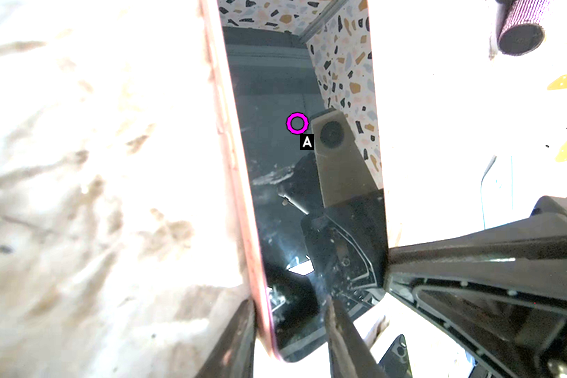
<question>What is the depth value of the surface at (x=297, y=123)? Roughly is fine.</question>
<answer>102 mm</answer>
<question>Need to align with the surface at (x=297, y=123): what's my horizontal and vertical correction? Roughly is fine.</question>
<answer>Right: 4 mm; up: 62 mm</answer>
